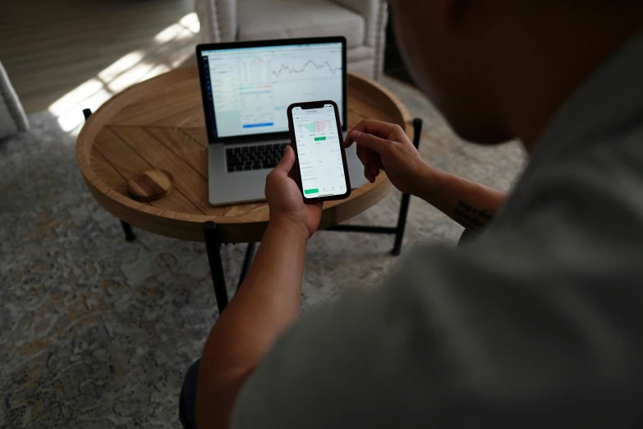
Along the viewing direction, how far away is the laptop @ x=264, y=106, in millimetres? The camera is 1327 millimetres from the laptop @ x=264, y=106.
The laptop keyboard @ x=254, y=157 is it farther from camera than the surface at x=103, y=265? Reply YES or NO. NO
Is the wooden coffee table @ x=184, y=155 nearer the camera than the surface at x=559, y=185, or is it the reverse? Looks like the surface at x=559, y=185.
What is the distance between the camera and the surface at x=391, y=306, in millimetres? Estimated at 581 millimetres.
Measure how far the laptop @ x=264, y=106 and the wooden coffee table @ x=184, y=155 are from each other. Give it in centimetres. They're about 19.5 centimetres apart.
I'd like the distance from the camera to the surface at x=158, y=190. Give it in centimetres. Roughly 122.9 centimetres from the viewpoint.
